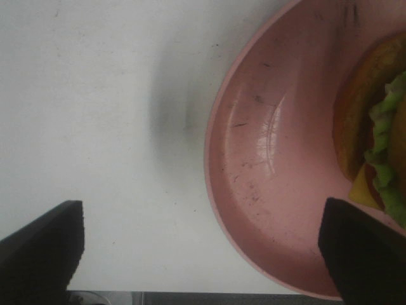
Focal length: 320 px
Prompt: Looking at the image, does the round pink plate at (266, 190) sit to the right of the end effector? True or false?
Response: true

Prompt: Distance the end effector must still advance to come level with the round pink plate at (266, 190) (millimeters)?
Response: 92

